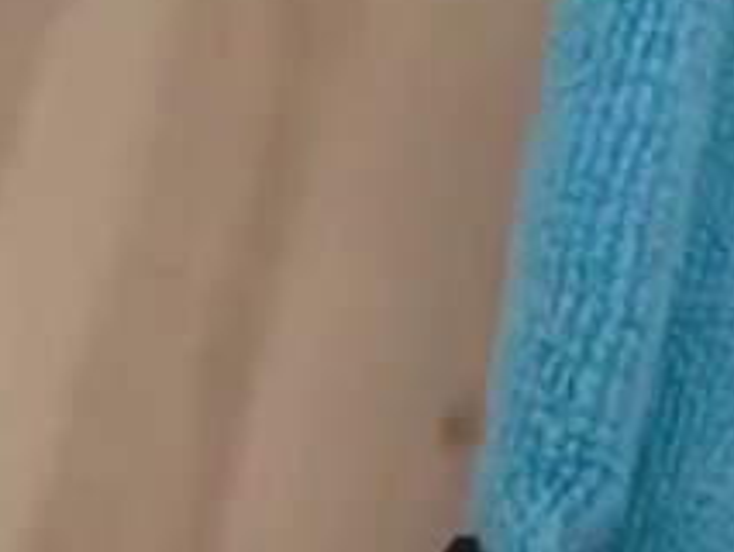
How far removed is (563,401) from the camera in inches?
4.14

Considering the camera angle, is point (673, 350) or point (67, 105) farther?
point (67, 105)

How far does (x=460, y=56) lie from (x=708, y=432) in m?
0.074

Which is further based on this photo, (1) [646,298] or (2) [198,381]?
(2) [198,381]

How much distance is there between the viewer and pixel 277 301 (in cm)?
16.4

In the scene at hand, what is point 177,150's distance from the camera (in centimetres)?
17.4

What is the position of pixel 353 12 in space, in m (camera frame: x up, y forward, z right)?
(0.041, 0.182, -0.002)

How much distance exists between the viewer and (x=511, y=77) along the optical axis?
0.577 feet

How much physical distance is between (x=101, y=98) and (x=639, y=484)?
102 millimetres

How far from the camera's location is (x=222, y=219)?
0.169 metres

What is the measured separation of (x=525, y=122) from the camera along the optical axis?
0.566 ft

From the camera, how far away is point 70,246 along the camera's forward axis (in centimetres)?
16.9

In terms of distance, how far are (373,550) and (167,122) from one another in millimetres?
73

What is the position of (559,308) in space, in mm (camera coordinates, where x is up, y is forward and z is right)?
(-3, 109, 19)

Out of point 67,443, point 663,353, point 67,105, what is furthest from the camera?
point 67,105

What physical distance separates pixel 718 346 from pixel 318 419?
0.055m

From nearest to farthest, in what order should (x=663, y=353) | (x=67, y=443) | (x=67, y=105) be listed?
(x=663, y=353) → (x=67, y=443) → (x=67, y=105)

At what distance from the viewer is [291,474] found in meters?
0.153

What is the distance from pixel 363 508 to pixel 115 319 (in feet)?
0.150

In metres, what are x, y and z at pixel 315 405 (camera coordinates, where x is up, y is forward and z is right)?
(-0.018, 0.157, -0.007)

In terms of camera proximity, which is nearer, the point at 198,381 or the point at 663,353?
the point at 663,353

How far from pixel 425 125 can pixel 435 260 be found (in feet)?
0.073

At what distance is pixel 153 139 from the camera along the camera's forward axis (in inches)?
6.91
